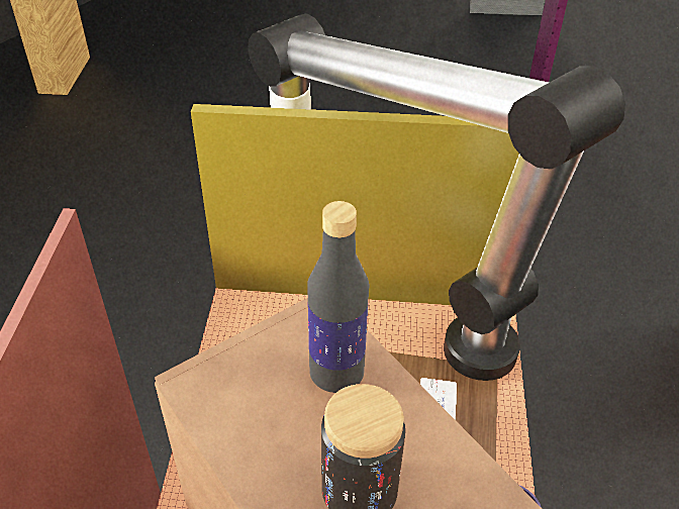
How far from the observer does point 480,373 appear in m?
1.162

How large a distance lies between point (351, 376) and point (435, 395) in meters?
0.378

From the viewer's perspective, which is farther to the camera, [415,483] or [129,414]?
[129,414]

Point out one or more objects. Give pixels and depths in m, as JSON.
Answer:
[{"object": "jar", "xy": [362, 448], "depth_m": 0.632}, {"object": "bottle", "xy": [337, 304], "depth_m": 0.729}]

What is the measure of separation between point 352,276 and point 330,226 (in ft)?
0.207

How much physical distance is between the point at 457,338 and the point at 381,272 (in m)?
0.183

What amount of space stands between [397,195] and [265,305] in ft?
0.963

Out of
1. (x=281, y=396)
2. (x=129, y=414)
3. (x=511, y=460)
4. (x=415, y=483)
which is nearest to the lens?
(x=415, y=483)

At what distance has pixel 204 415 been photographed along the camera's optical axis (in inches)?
31.62

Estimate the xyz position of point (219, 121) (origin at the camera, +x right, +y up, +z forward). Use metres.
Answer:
(-0.173, 0.192, 1.110)

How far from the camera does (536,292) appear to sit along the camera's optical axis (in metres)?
1.113

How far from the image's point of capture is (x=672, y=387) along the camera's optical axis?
2.223m

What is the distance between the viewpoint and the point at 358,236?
4.090 feet

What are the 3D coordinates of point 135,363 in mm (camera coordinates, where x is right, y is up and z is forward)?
(-600, -320, 2248)

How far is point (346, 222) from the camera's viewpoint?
67.7 cm

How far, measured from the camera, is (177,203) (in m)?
2.763

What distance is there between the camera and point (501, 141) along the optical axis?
109.7cm

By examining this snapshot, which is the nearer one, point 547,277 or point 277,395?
point 277,395
